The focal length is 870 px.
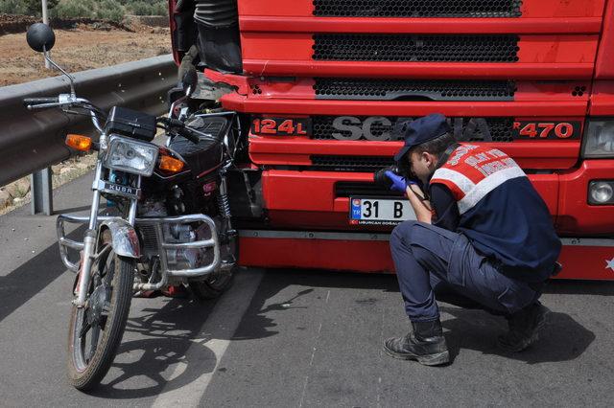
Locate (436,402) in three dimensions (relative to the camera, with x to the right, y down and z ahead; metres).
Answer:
(0.60, 0.92, 4.02)

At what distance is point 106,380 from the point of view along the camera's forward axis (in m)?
4.27

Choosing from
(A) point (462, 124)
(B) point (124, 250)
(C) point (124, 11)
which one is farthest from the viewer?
(C) point (124, 11)

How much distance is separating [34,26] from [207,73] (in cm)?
141

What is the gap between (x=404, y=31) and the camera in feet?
16.3

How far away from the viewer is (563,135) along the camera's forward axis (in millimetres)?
5059

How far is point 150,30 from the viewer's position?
37.7 m

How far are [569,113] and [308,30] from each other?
1.58 m

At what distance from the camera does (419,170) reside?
4.43 m

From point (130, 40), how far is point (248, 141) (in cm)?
2584

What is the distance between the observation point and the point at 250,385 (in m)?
4.20

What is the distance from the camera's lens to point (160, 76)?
960 centimetres

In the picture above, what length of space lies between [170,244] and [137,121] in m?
0.67

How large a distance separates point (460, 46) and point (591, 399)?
2.11m

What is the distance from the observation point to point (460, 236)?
14.4ft

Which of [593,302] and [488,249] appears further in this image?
[593,302]

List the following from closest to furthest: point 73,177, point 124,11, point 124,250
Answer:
point 124,250, point 73,177, point 124,11

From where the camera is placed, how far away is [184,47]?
21.0 feet

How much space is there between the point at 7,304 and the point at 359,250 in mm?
2230

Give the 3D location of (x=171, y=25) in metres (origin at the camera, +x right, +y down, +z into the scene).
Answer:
(-0.98, -1.30, 6.30)

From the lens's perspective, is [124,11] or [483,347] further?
[124,11]

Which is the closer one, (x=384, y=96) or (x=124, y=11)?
(x=384, y=96)

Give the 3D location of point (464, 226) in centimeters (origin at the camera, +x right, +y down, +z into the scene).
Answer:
(80, 11, 438)
